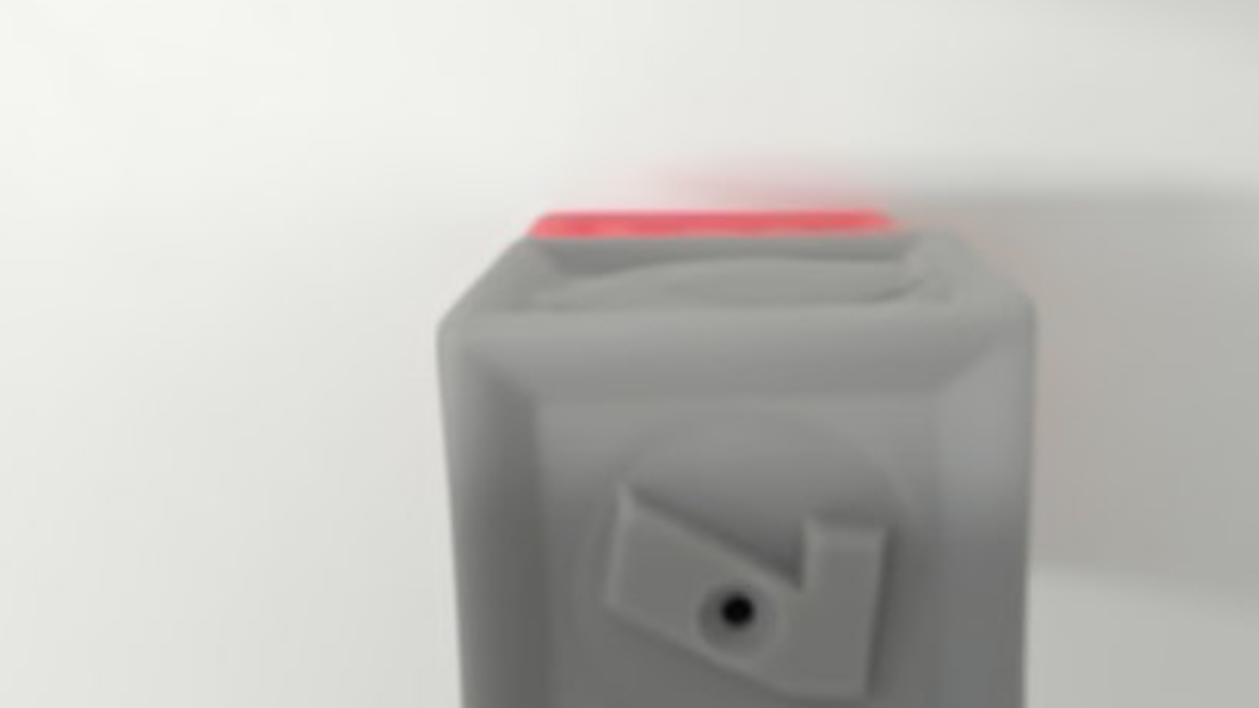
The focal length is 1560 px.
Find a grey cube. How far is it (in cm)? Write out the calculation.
Pixel: (737, 454)
Endpoints: (456, 549), (1026, 540)
Size in pixels = √((1026 - 456)² + (549 - 540)²) = 570 px
Real size ≈ 5.4 cm
Distance = focal length × real size / size in pixels = 1560 × 5.4 / 570 = 14.8 cm
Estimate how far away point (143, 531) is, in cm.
25.6
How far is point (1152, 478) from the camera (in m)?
0.25
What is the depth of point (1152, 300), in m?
0.25
